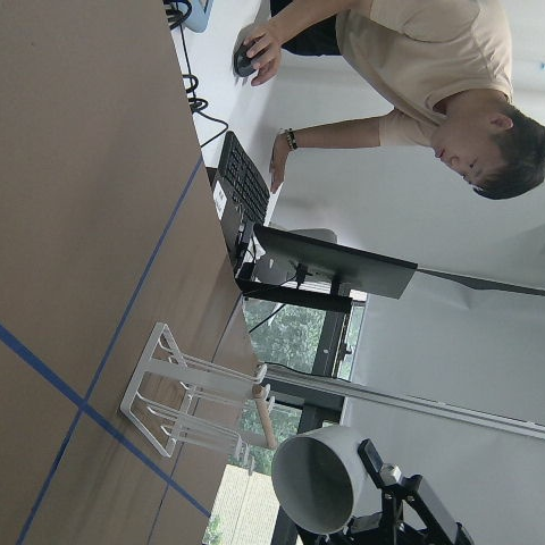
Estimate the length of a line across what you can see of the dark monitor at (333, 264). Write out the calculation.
Physical size ≈ 31.5 cm
Edge pixels: (262, 246), (408, 283)
Apparent size = √((408 - 262)² + (283 - 246)²) = 151 px
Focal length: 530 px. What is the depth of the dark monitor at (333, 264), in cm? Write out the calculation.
Distance from the camera = focal length · physical size / apparent size = 530 · 31.5 / 151 = 110.6 cm
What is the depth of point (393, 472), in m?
0.491
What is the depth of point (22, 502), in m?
0.510
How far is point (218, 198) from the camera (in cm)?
100.0
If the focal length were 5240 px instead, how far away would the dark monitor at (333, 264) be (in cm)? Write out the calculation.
Distance from the camera = focal length · physical size / apparent size = 5240 · 31.5 / 151 = 1093.1 cm
